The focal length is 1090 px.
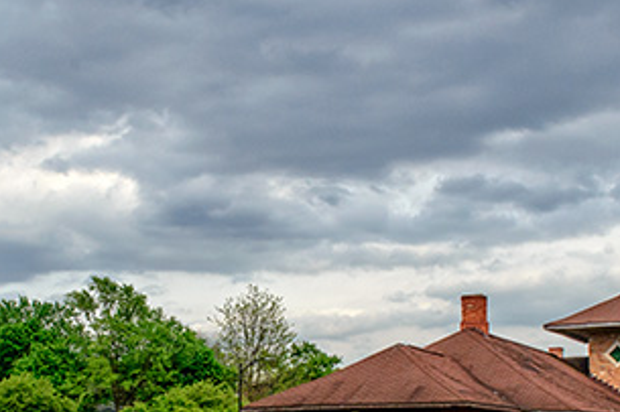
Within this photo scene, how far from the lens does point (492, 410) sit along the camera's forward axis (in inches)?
1318

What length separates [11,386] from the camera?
72705 millimetres

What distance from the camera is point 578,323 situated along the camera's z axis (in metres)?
50.9

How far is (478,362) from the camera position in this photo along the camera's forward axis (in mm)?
39544

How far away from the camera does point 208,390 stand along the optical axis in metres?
57.5

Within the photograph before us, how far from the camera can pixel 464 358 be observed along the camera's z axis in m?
40.3

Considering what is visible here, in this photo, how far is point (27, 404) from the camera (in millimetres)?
72330

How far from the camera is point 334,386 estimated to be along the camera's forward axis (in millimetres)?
34433

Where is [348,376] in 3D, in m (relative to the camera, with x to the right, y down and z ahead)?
(1.23, 5.51, 35.16)

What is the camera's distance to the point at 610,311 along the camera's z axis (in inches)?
2020
